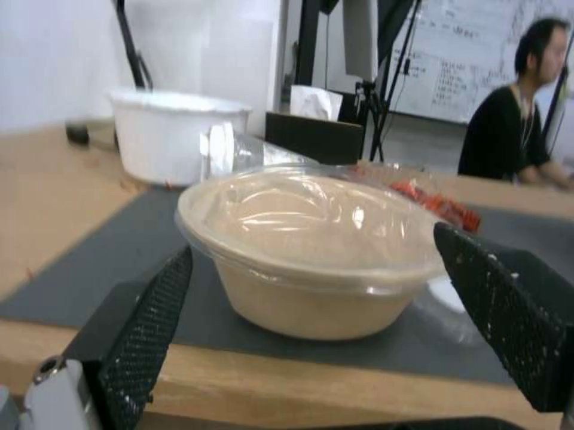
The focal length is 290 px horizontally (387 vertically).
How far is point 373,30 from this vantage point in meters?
1.19

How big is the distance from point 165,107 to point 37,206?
0.17 m

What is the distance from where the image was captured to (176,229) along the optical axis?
1.072ft

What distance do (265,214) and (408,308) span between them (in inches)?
5.56

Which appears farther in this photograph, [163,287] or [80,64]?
[80,64]

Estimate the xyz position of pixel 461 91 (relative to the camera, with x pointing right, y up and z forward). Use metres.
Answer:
(1.482, 0.806, 2.433)

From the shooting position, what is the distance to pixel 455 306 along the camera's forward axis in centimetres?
26.8

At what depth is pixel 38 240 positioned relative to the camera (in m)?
0.28

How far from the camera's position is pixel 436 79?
2.40 meters

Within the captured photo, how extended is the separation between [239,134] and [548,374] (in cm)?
34.1

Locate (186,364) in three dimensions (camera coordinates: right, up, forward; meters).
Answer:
(-0.064, -0.071, 0.185)

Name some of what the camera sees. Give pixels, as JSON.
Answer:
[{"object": "beige round plate", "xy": [310, 298]}]

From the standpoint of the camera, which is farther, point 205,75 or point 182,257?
point 205,75

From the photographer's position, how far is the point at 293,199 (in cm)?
25.9

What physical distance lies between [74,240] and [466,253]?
0.33 m

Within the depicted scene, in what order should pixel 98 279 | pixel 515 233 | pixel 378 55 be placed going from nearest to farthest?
pixel 98 279 → pixel 515 233 → pixel 378 55

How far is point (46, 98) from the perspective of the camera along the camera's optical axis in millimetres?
746

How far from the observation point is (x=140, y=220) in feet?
1.10
